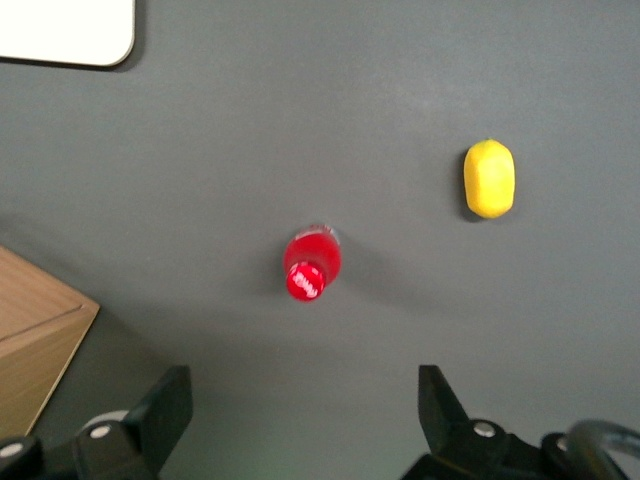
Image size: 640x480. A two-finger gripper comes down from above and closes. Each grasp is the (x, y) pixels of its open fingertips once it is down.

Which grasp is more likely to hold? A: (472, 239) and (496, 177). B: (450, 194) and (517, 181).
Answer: B

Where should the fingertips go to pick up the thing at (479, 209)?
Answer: [[449, 182], [518, 178]]

